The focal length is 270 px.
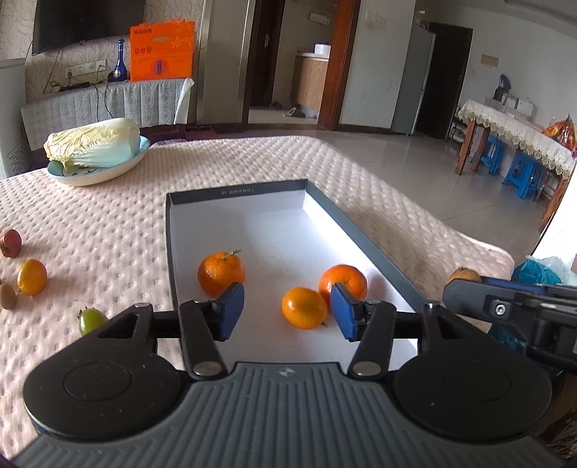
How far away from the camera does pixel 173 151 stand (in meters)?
0.474

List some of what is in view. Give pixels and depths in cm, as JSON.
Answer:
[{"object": "bowl", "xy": [108, 172], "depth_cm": 33.9}, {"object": "smaller orange fruit", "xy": [304, 307], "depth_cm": 18.9}, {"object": "Chinese cabbage", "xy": [92, 143], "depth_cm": 33.9}, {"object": "grey box", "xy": [238, 192], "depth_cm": 30.5}]

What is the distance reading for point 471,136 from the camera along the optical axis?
198.5cm

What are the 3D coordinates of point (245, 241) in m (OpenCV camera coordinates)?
(-0.045, 0.016, 0.281)

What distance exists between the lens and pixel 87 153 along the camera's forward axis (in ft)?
1.121

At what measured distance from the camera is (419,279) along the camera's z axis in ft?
0.855

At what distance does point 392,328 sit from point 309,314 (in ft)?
0.371

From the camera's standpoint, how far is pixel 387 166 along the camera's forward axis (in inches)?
81.41

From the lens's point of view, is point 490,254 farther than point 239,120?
No

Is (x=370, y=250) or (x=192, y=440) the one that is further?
(x=370, y=250)

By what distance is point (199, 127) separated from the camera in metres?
1.921

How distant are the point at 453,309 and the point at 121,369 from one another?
5.86 inches

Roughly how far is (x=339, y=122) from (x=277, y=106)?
1.115 metres

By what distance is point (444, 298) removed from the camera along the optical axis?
126 mm

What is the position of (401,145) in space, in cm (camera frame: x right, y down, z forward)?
(125.1, -88.4, 270.9)

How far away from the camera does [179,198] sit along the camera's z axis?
278mm

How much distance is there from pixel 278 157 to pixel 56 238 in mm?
406

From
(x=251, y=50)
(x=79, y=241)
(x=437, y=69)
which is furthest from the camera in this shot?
(x=437, y=69)
